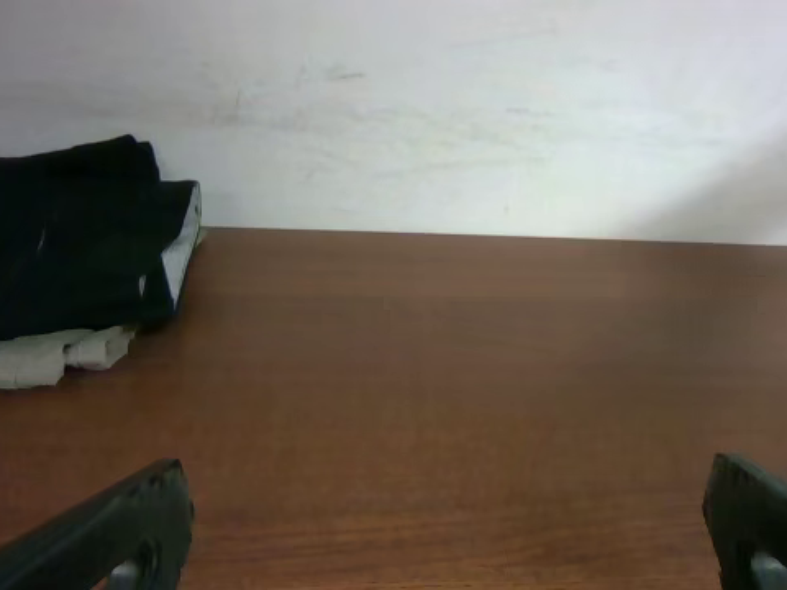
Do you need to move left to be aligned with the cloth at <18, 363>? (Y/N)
Y
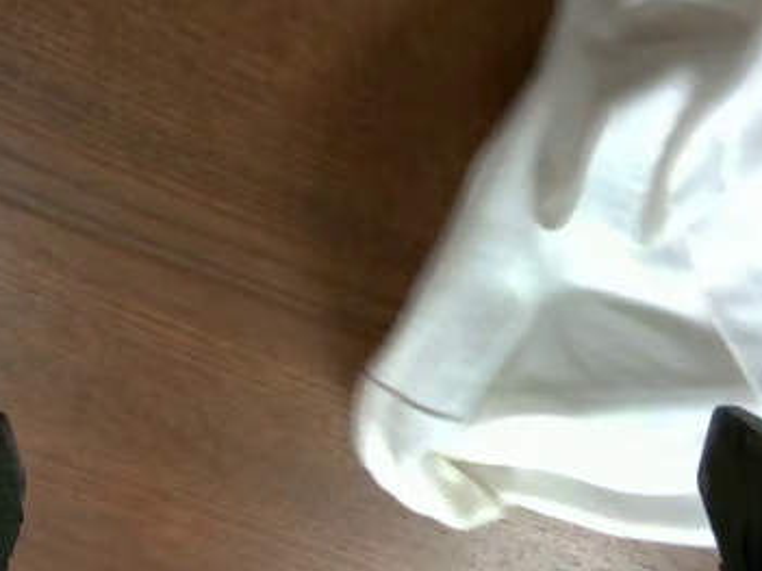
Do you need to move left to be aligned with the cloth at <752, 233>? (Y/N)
N
